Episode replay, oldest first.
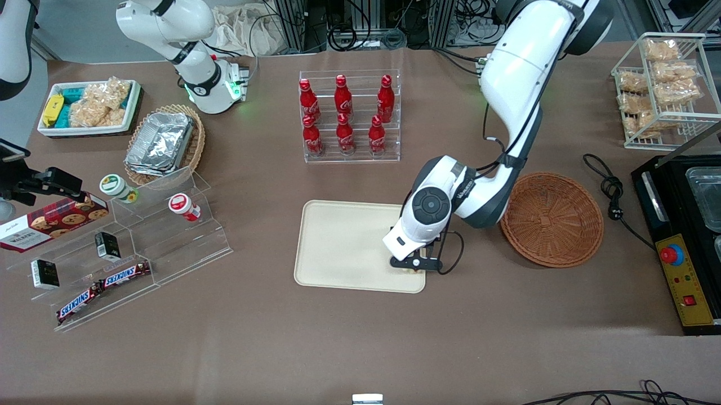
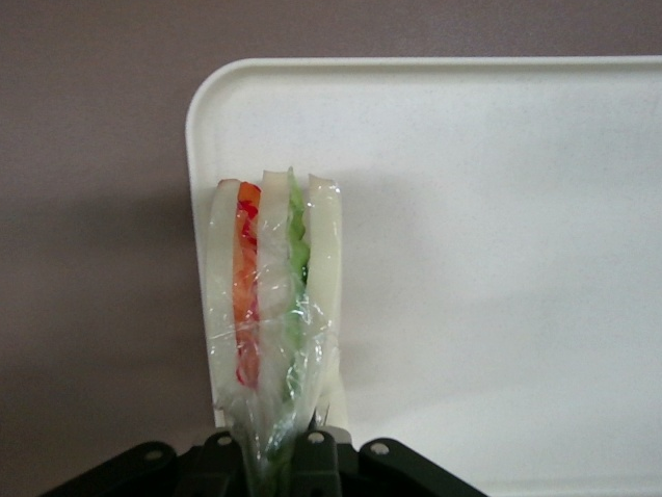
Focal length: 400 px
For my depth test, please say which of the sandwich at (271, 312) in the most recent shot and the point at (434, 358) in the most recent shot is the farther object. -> The point at (434, 358) in the most recent shot.
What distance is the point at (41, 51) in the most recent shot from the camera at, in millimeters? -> Around 193 mm.
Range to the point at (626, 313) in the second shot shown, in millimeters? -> Around 231 mm.
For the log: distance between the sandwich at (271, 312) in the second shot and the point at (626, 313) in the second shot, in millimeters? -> Around 215 mm.
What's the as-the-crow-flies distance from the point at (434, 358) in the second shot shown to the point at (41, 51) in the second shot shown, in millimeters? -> Around 255 mm.
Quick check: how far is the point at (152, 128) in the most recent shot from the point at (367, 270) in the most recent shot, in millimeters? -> Around 132 mm.
